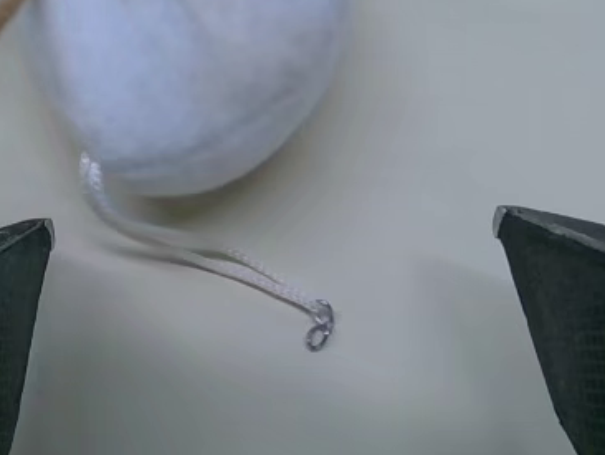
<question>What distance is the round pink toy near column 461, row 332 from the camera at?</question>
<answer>I can't find the round pink toy in this picture.</answer>
<question>Give me the range from the camera to the spot at column 531, row 253.</question>
<answer>10.0 cm</answer>
<question>Where in the image do you see a white egg-shaped toy, and how far from the camera (in cm)?</question>
<answer>column 190, row 0, 10.3 cm</answer>
